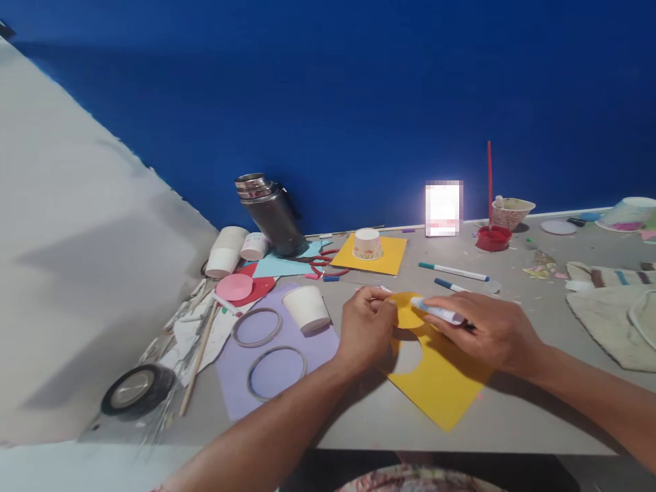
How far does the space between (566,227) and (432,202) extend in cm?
31.9

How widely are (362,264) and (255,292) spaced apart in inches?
9.26

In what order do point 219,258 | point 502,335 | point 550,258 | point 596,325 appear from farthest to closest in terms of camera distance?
point 219,258, point 550,258, point 596,325, point 502,335

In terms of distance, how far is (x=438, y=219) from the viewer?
448 mm

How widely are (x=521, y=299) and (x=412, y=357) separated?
22.5 cm

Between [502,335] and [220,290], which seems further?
[220,290]

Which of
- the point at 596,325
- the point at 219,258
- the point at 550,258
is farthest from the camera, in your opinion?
the point at 219,258

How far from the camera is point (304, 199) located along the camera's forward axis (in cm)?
64.1

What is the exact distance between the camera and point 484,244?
41.9 cm

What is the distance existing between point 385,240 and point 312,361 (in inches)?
13.94

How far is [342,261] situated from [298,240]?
128mm

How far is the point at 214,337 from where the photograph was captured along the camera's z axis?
406 mm

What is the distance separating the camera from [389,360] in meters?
0.293

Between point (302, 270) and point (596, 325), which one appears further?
point (302, 270)

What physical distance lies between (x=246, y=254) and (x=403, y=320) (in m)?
0.404

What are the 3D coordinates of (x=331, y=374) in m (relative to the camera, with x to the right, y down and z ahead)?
(0.005, 0.178, 0.228)

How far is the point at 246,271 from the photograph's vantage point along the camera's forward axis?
537 mm

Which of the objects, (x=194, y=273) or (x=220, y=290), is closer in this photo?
(x=220, y=290)

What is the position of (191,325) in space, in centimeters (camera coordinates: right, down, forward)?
(-24.9, 19.6, 44.0)

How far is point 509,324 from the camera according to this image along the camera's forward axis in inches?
7.24

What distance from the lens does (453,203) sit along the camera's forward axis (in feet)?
1.476

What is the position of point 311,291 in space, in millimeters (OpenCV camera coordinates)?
(-26, 104, 381)

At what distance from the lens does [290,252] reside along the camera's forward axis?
1.803 ft
